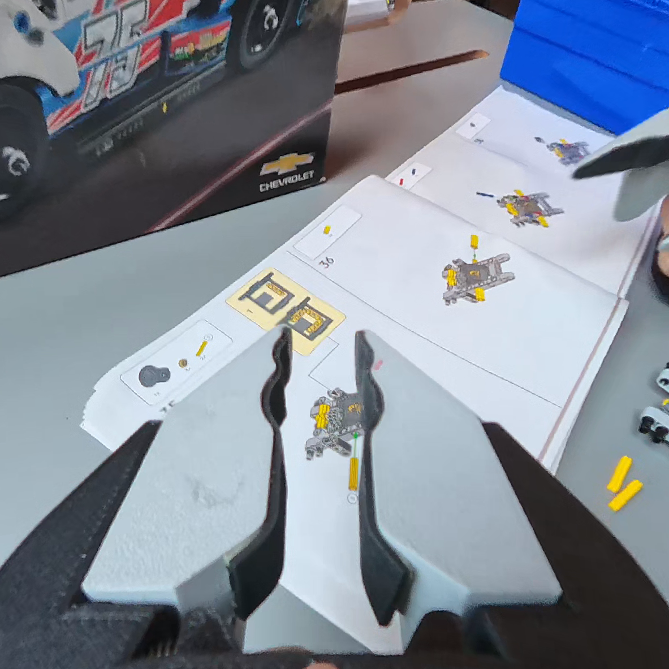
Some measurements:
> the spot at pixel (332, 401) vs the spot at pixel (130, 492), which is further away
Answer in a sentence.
Depth comparison of the spot at pixel (332, 401) and the spot at pixel (130, 492): the farther is the spot at pixel (332, 401).
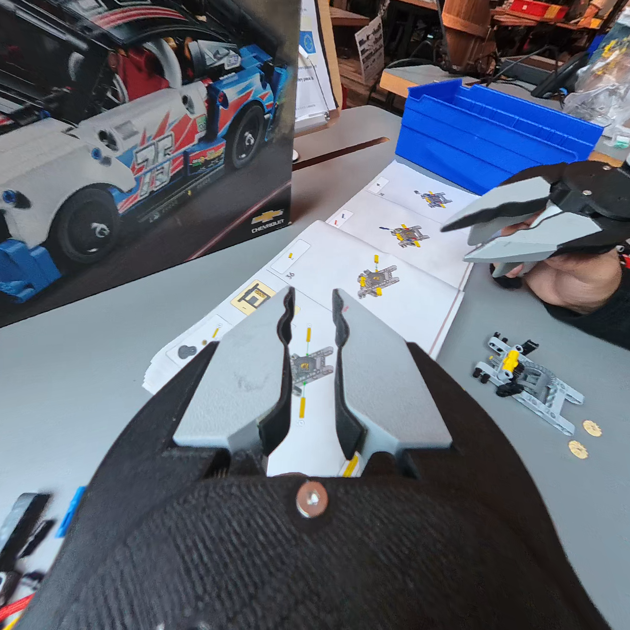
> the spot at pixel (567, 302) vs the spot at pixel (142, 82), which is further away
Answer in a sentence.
Depth comparison of the spot at pixel (567, 302) and the spot at pixel (142, 82): the farther is the spot at pixel (567, 302).
